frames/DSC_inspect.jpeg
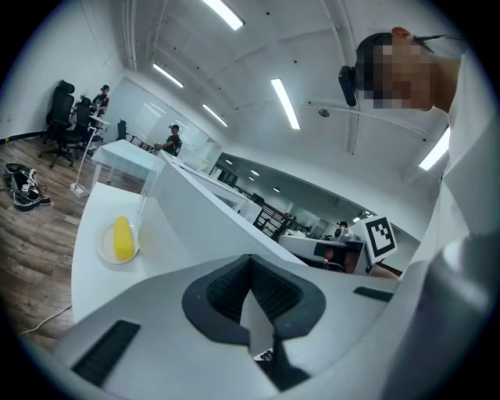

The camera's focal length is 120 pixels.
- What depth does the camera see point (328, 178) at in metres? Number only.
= 2.83
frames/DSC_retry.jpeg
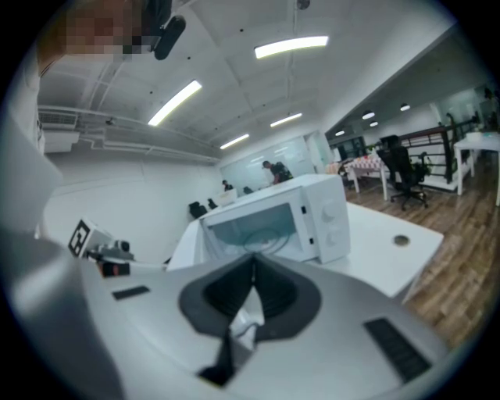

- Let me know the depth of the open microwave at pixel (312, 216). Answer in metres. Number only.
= 0.27
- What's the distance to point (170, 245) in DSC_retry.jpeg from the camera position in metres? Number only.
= 2.54
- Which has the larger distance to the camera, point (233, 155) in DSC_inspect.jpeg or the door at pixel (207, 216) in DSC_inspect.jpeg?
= point (233, 155) in DSC_inspect.jpeg
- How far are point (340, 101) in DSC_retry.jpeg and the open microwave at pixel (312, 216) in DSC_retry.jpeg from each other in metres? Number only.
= 4.49
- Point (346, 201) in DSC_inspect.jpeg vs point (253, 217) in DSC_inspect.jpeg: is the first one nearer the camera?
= nope
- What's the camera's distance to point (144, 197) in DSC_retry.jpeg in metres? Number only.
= 2.33
